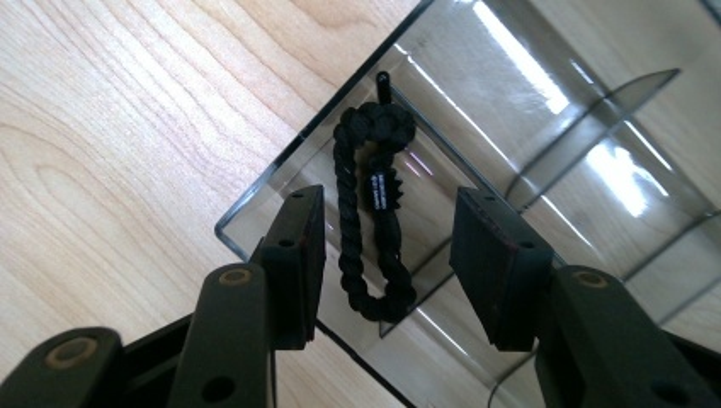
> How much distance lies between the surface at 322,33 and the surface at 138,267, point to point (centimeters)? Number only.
11.9
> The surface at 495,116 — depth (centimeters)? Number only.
13.1
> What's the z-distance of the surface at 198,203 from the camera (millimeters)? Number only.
145
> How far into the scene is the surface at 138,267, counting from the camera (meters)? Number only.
0.152
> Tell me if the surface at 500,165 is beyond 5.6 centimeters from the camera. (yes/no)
yes
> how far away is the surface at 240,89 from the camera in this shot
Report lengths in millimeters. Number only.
135
